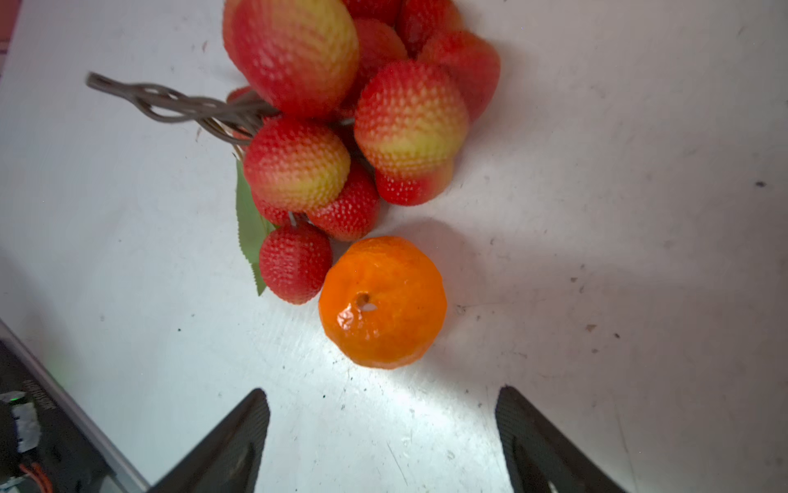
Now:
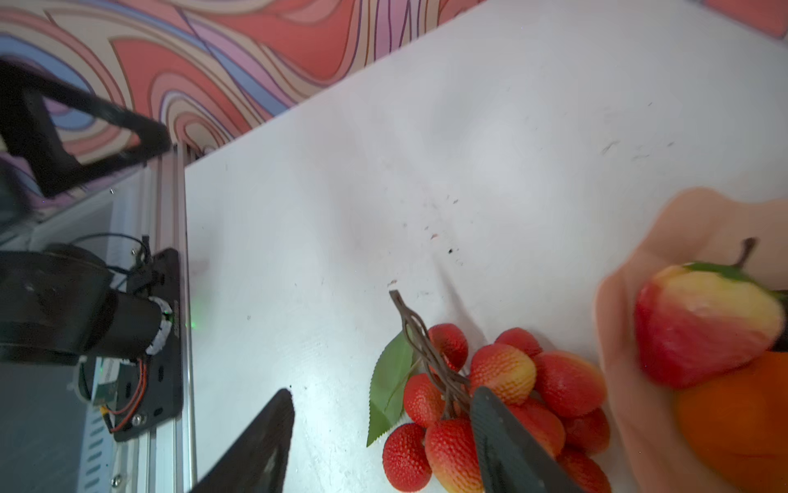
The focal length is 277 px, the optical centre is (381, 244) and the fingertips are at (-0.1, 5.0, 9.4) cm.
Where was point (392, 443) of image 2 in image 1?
[260, 255]
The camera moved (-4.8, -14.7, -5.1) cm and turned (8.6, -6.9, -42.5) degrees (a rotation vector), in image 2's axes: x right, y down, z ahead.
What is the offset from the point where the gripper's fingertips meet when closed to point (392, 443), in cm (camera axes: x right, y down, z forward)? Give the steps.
Match in image 1: (260, 255)
Lens distortion: small
Without the rotation = (260, 255) rotated by (-8.6, 6.9, 42.5) degrees = (304, 222)
Shift in y = 222 - 443 = -221 px
Pixels from centre = 222 - 244 = -22 px
Depth = (focal length × move down - pixels from centre × move ahead) / shift = (277 × (-14.7) - (-22) × (-5.1)) / (-221) = (-4071.9 - 112.2) / (-221) = -4184.1 / (-221) = 18.9 cm
Right of the camera ≈ 0.8 cm
Down from the camera ≈ 12.8 cm
Offset = (right, down, depth) - fingertips = (0.8, 12.8, 18.9) - (-0.1, 5.0, 9.4) = (0.9, 7.8, 9.5) cm
Between the fingers? no
